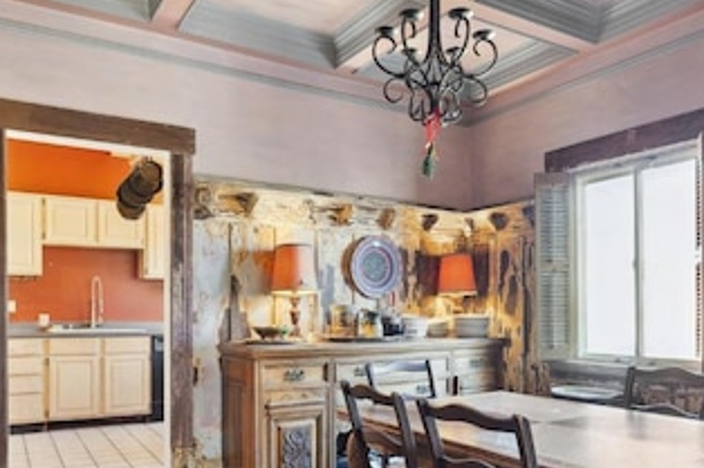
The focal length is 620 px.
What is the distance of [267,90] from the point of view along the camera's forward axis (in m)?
4.44

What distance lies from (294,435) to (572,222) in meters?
2.33

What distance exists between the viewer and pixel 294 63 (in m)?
4.35

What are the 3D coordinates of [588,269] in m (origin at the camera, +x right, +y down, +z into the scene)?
(1.65, 0.26, 4.22)

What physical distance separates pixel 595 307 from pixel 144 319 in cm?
542

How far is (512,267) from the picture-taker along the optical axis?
4.60 metres

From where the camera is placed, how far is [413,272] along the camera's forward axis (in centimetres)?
483

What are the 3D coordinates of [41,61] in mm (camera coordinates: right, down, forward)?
(-1721, -930, 3775)

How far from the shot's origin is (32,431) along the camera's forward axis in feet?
21.1

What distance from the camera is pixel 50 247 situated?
7.20 m

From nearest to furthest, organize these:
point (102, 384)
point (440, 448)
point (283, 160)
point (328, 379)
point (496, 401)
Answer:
point (440, 448)
point (496, 401)
point (328, 379)
point (283, 160)
point (102, 384)

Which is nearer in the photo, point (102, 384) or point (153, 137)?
point (153, 137)

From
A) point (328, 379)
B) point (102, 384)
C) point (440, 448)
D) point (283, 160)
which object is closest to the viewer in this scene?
point (440, 448)

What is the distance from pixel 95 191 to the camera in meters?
7.33

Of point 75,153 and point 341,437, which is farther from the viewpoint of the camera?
point 75,153

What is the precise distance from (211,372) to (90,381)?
335 centimetres

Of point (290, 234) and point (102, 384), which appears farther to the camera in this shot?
point (102, 384)

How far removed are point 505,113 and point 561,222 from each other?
3.75ft

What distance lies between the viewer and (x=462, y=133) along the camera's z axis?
5310 mm

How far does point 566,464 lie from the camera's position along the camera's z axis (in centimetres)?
173

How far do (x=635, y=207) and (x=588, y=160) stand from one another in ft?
1.46

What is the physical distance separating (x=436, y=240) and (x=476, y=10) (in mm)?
1879

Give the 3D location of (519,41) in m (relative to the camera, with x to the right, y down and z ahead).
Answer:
(1.12, -1.24, 4.26)
